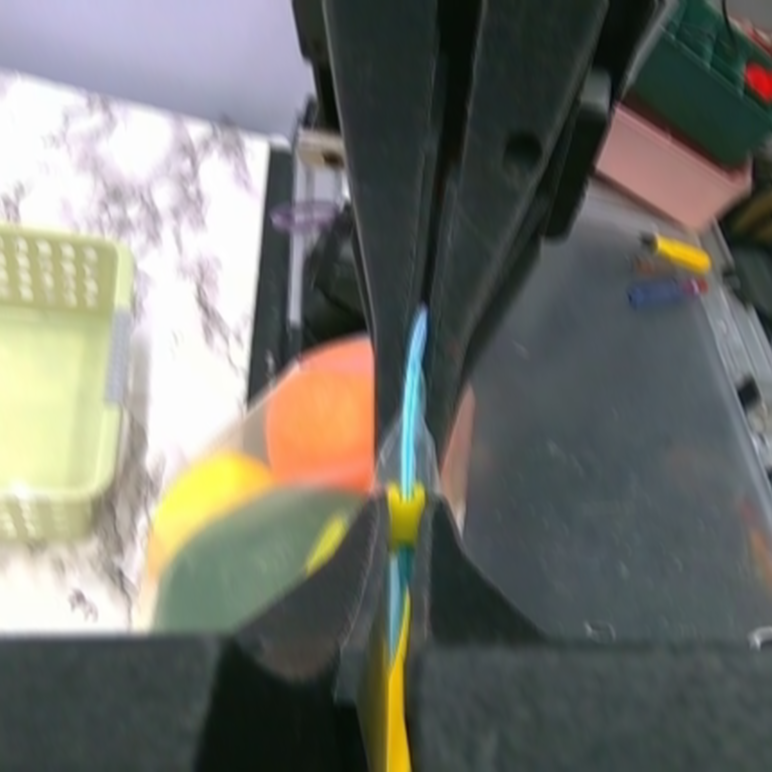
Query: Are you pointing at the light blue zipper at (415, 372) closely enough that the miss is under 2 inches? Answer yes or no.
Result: Yes
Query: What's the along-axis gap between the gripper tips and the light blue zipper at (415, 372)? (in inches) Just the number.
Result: 1.0
